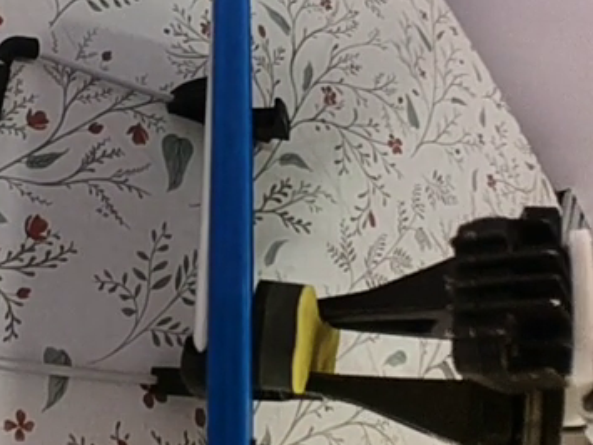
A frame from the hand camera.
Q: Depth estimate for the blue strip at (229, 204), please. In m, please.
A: In camera coordinates, the blue strip at (229, 204) has a depth of 0.076 m.
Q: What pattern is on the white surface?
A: It has a botanical print of thin branches, leaves and small red flowers.
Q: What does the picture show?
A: A black and yellow gripper is next to a long blue strip, with thin rods with black fittings on a surface with a plant print.
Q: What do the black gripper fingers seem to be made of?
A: Black plastic or rubber
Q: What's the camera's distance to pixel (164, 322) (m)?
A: In this image, the depth of pixel (164, 322) is roughly 0.269 m.
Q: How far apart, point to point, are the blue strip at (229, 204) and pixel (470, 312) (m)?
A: As the crow flies, the blue strip at (229, 204) to pixel (470, 312) is 0.061 m.
